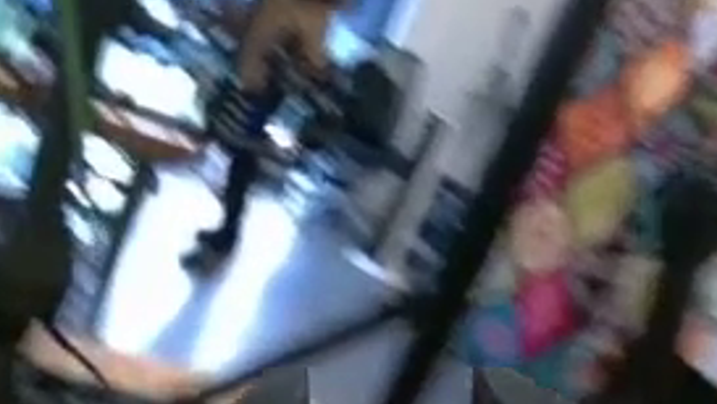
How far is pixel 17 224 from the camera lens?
67.2cm

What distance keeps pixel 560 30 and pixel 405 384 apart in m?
0.342

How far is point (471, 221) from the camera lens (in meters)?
0.758

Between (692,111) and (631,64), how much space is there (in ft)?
1.575

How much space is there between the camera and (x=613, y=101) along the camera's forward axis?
3510 millimetres

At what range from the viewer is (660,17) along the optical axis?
3.408 m

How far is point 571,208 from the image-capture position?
352.4 centimetres

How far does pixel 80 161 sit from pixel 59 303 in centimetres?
12.0

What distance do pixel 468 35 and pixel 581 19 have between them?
181.85 inches

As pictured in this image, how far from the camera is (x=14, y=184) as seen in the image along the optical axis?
0.677 meters

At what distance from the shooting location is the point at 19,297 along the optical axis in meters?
0.681

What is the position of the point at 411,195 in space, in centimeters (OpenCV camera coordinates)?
(30.1, -3.2, 506.5)

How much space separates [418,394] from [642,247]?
2.467 meters

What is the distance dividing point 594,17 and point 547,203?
303.8cm

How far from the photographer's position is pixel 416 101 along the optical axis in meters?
5.243

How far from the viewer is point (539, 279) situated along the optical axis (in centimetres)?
353.7

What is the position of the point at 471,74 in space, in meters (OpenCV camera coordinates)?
(0.678, -0.767, 5.296)

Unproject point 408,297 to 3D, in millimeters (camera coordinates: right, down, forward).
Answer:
(44, 87, 769)
